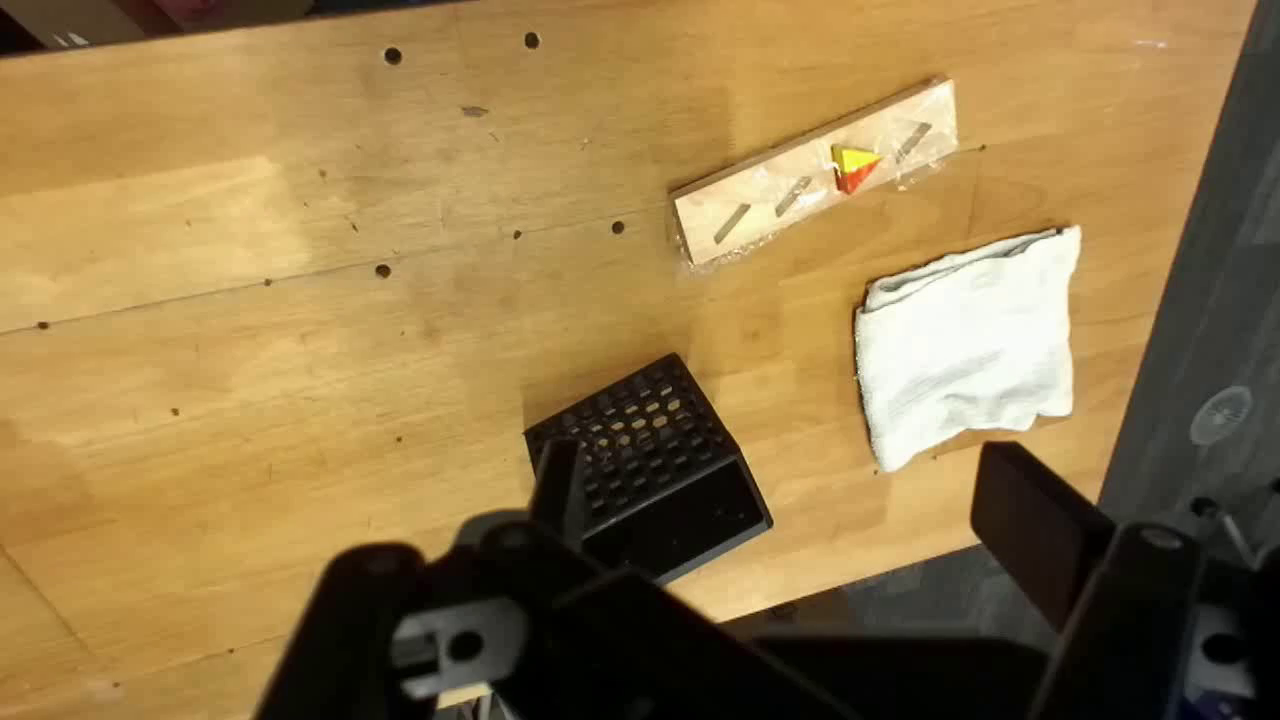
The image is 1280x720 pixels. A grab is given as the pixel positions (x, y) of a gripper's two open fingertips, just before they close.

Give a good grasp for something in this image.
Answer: [[806, 117], [824, 215]]

